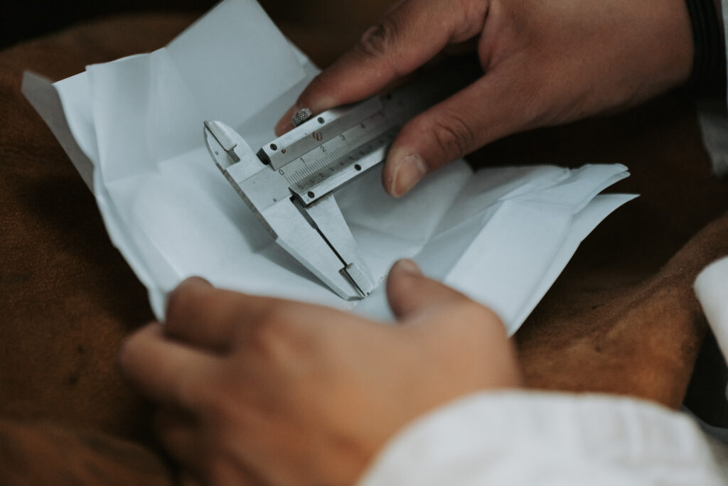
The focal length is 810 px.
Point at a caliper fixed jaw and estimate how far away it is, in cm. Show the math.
Position in the image: (293, 216)
Edge pixels: (205, 121), (368, 293)
Size in pixels = √((368 − 205)² + (293 − 121)²) = 237 px
Actual size ≈ 7.6 cm
Distance = focal length × actual size / size in pixels = 810 × 7.6 / 237 = 26.0 cm
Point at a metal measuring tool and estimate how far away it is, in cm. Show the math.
Position in the image: (320, 173)
Edge pixels: (269, 231), (444, 69)
Size in pixels = √((444 − 269)² + (231 − 69)²) = 238 px
Actual size ≈ 7.9 cm
Distance = focal length × actual size / size in pixels = 810 × 7.9 / 238 = 26.9 cm
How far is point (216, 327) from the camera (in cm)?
20.3
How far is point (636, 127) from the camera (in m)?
0.322
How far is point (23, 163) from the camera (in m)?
0.271
